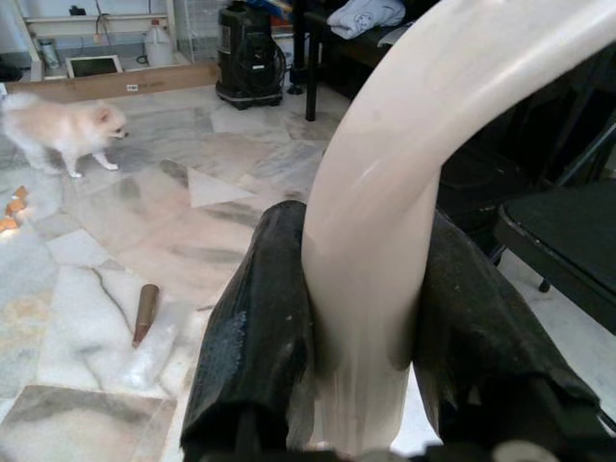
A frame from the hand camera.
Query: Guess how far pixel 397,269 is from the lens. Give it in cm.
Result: Roughly 6.1cm
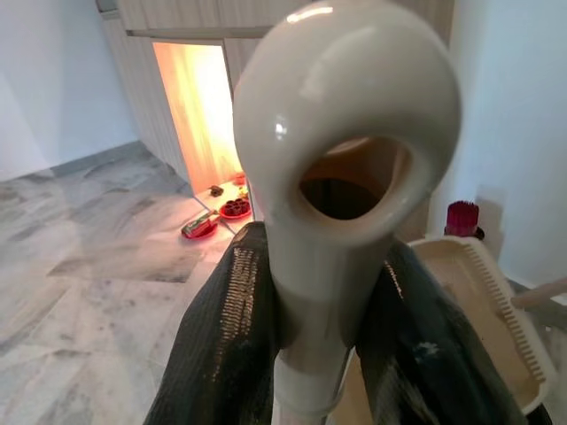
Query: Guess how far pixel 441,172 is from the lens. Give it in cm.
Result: Roughly 6.3cm
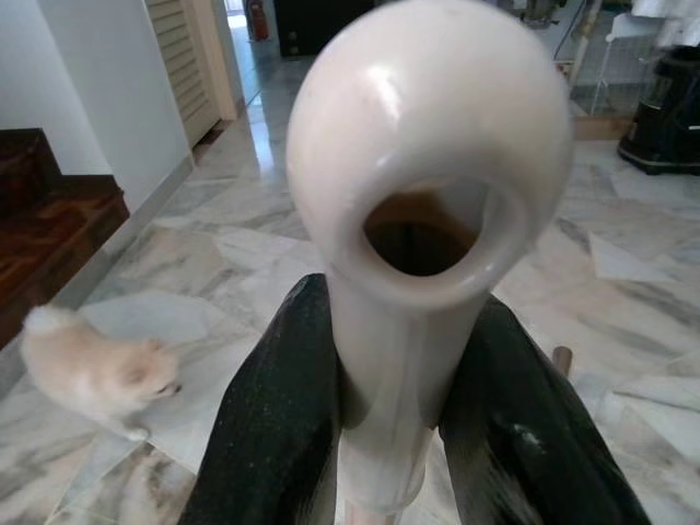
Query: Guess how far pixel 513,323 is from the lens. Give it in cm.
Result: Roughly 7.3cm
